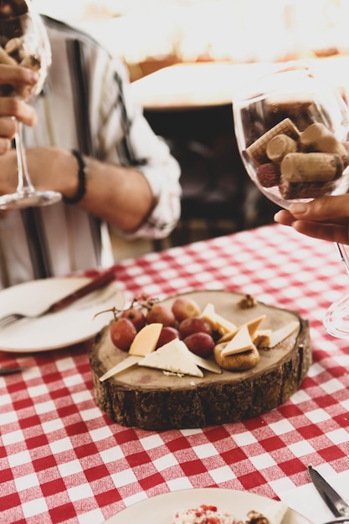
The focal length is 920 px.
The physical width of the wine cork at x=311, y=167 comes out to 0.9 inches.
The estimate for the length of the wine cork at x=311, y=167 is 1.9 inches.
The z-distance from the camera to the black beaded bracelet is 44.2 inches.
